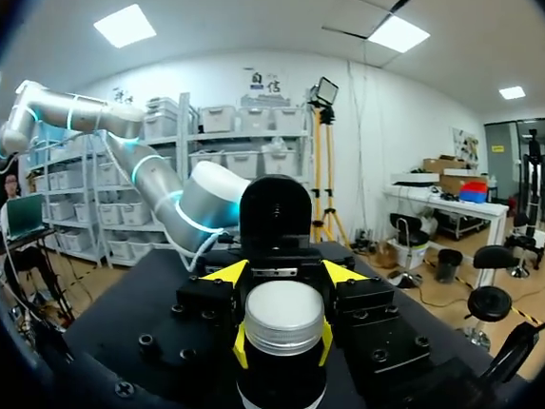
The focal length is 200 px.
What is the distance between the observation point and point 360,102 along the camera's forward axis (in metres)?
2.204

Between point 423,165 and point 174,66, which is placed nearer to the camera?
point 174,66

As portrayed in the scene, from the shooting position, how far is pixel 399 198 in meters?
1.846

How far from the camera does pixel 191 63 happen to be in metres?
1.954

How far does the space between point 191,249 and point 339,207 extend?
226.9 cm

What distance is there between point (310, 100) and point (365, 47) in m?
1.334

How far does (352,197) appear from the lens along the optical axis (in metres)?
2.371

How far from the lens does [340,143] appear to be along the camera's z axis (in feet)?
7.425

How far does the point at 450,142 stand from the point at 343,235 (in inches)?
112.77

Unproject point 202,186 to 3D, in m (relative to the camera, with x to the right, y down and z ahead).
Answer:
(-0.112, -0.027, 0.303)

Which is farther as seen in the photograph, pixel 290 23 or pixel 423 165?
pixel 423 165

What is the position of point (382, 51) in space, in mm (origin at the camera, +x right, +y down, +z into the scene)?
(1398, -1971, 1734)

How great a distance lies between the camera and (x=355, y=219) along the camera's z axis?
2.419 m

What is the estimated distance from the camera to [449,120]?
7.808ft

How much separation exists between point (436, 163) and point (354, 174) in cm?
134.5

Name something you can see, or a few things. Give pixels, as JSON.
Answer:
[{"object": "cap", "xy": [282, 320]}]

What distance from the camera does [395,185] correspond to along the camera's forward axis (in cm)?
194.0

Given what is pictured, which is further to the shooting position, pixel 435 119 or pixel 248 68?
pixel 435 119
